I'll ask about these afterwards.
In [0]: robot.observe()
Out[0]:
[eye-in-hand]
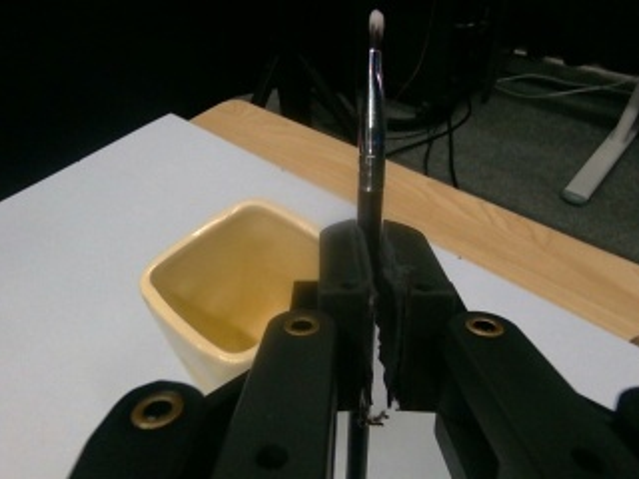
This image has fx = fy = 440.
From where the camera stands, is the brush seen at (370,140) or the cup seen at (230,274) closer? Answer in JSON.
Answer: {"answer": "brush"}
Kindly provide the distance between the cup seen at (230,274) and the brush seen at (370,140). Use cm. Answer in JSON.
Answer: {"answer_cm": 17.6}
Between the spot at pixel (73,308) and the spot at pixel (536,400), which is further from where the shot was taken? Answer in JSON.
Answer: {"answer": "spot at pixel (73,308)"}
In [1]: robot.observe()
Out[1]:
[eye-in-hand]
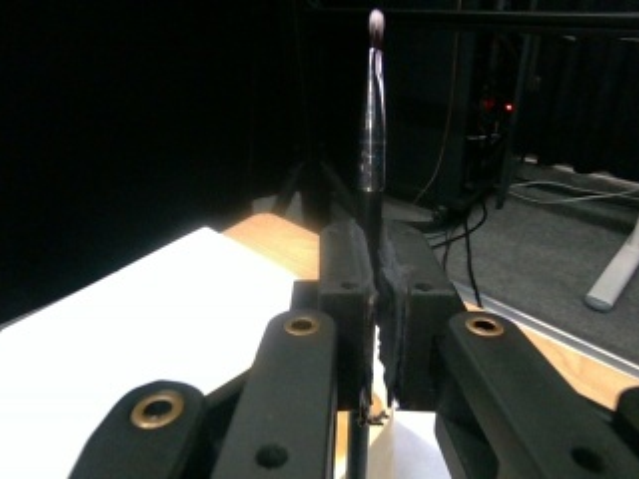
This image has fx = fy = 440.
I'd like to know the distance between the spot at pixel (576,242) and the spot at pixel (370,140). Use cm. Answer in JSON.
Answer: {"answer_cm": 166.8}
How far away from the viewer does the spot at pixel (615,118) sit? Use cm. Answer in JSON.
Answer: {"answer_cm": 172.6}
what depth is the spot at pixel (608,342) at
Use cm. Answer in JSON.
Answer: {"answer_cm": 113.7}
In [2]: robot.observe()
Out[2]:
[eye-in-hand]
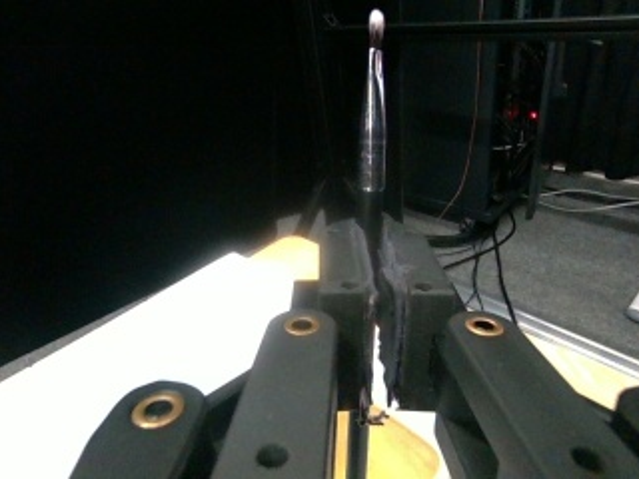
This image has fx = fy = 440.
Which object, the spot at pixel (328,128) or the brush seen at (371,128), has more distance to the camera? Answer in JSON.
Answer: {"answer": "spot at pixel (328,128)"}
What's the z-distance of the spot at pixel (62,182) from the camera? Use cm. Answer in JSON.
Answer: {"answer_cm": 65.7}
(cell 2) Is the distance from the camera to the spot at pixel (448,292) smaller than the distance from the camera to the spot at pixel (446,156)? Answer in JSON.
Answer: {"answer": true}
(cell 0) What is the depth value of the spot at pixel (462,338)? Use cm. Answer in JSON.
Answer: {"answer_cm": 6.8}
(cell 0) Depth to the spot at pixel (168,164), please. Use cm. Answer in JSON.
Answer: {"answer_cm": 46.9}
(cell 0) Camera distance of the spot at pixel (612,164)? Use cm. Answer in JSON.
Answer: {"answer_cm": 131.9}
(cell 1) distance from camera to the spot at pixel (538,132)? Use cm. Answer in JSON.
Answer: {"answer_cm": 195.7}
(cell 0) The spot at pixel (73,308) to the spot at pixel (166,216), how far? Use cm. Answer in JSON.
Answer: {"answer_cm": 11.3}
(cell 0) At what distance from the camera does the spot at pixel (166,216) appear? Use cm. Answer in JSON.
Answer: {"answer_cm": 40.8}
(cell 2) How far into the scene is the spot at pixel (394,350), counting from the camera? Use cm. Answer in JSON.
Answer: {"answer_cm": 8.0}
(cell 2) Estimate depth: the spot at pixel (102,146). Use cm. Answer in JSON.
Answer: {"answer_cm": 69.3}
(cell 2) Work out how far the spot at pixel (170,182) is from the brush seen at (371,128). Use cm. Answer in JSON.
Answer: {"answer_cm": 76.5}
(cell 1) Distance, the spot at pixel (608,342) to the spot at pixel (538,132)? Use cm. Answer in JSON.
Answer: {"answer_cm": 114.2}
